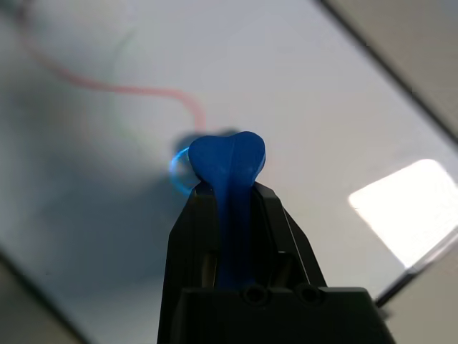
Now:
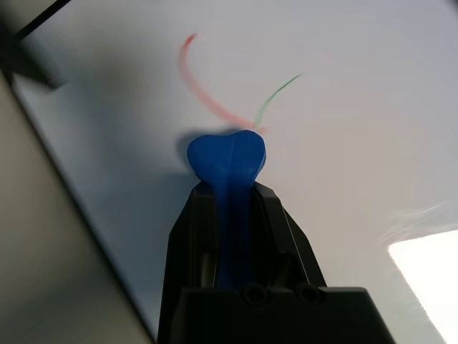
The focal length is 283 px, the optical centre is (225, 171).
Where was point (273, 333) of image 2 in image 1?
on the gripper
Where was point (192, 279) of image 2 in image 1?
on the gripper
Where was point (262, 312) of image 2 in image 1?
on the gripper
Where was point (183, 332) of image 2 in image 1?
on the gripper
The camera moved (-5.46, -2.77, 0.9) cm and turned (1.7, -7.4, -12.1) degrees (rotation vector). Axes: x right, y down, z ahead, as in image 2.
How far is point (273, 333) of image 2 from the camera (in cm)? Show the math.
Match in image 1: it moves with the camera, so can't triangulate
Estimated depth ≈ 5.8 cm
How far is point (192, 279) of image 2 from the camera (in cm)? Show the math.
Match in image 1: it moves with the camera, so can't triangulate
Estimated depth ≈ 7.7 cm
